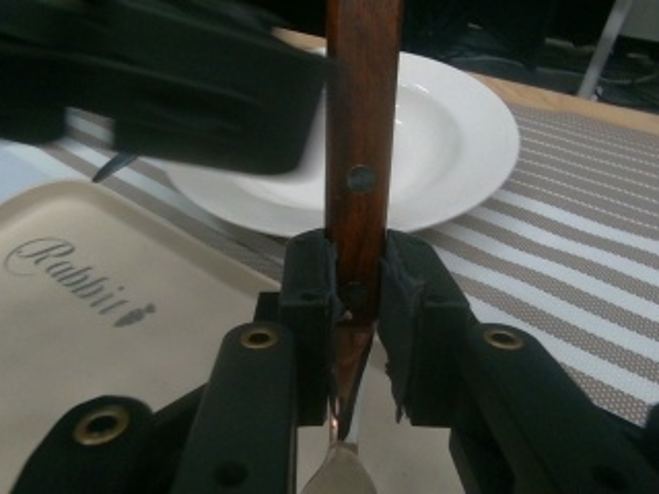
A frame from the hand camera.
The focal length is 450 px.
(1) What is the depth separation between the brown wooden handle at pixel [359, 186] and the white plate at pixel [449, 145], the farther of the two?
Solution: Roughly 19 cm
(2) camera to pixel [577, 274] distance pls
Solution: Roughly 23 cm
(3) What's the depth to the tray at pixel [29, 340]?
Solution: Roughly 20 cm
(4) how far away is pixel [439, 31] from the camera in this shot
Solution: Roughly 173 cm
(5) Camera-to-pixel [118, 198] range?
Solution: Roughly 26 cm
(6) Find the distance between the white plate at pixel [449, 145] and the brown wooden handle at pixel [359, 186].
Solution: Roughly 21 cm
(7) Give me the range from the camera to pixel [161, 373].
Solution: Roughly 19 cm
